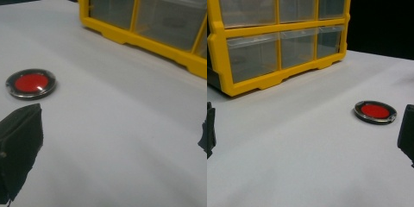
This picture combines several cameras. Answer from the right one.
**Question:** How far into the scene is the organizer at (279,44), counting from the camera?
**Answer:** 38.2 centimetres

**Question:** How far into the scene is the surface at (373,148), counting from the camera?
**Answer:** 23.3 centimetres

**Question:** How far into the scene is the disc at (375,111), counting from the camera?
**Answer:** 29.9 centimetres

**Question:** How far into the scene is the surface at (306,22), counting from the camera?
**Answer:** 42.6 centimetres

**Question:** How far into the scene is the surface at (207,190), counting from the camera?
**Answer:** 16.6 centimetres

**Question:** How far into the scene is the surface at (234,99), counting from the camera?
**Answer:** 33.5 centimetres

